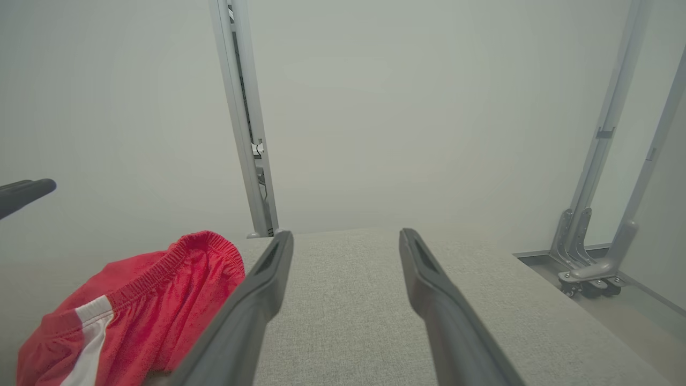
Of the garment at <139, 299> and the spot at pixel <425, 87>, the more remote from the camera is the spot at pixel <425, 87>.
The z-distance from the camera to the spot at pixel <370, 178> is 73.1 cm.
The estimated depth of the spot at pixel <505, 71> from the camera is 65.0 cm.
